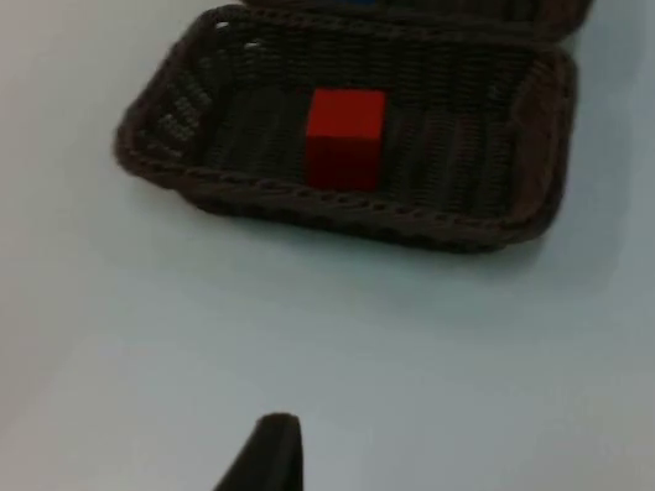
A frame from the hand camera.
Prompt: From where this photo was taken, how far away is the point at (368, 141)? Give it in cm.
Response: About 50 centimeters.

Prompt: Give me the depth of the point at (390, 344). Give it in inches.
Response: I'd say 18 inches.

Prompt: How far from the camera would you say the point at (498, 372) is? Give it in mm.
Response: The camera is 446 millimeters from the point at (498, 372).

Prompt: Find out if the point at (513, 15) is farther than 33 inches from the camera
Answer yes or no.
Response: No

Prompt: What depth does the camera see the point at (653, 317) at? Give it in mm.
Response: Maybe 466 millimeters.

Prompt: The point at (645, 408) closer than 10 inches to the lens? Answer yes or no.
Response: No

